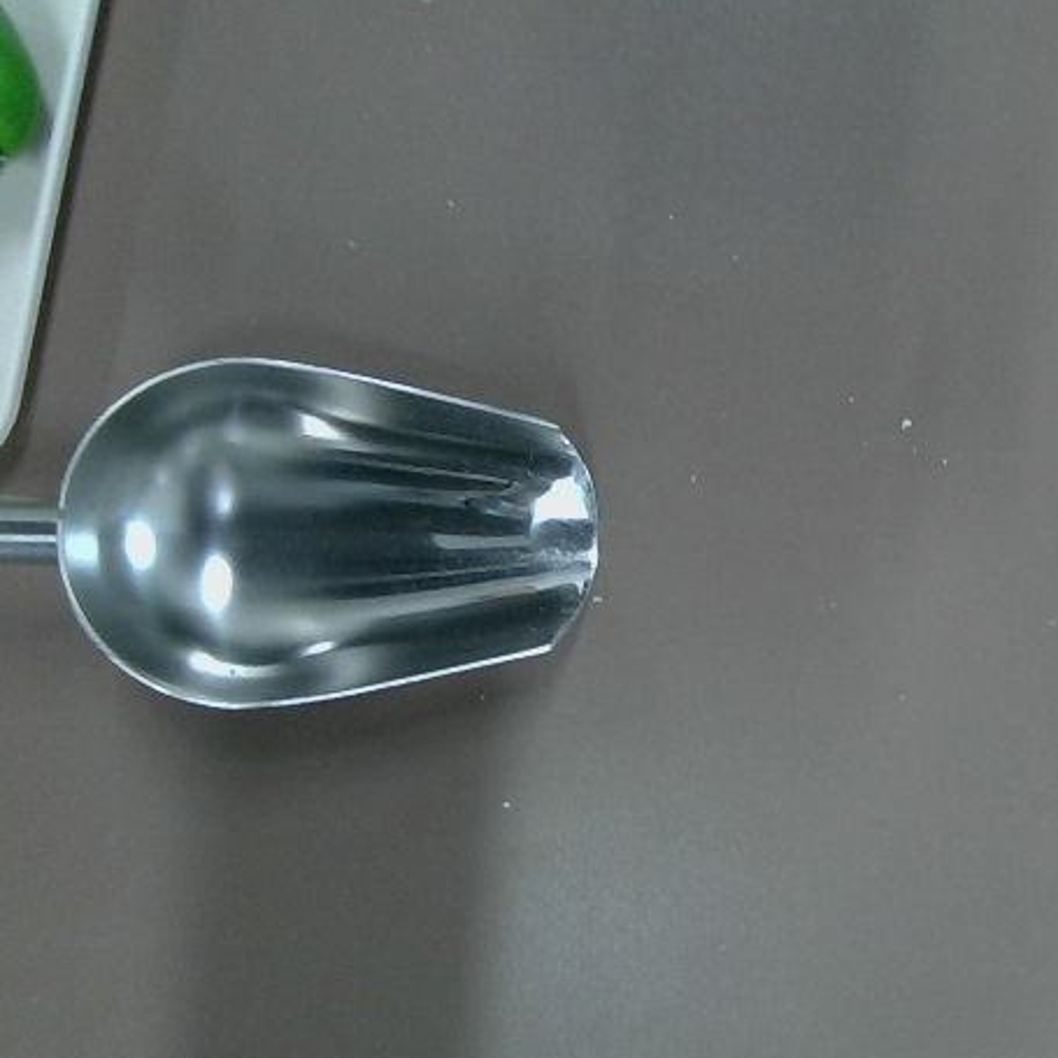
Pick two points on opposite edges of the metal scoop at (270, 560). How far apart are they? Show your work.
Actual span ≈ 9.8 cm
Edges: (270, 361), (270, 705)
Span in the image = 705 - 361 = 344 px
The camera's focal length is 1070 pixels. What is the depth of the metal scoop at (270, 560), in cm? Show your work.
Depth = focal length · actual span / span in the image = 1070 · 9.8 / 344 = 30.5 cm
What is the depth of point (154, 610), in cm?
30.7
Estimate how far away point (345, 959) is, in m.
0.345
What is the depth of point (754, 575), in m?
0.348
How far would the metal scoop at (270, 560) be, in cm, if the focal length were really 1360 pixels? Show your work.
Depth = focal length · actual span / span in the image = 1360 · 9.8 / 344 = 38.7 cm
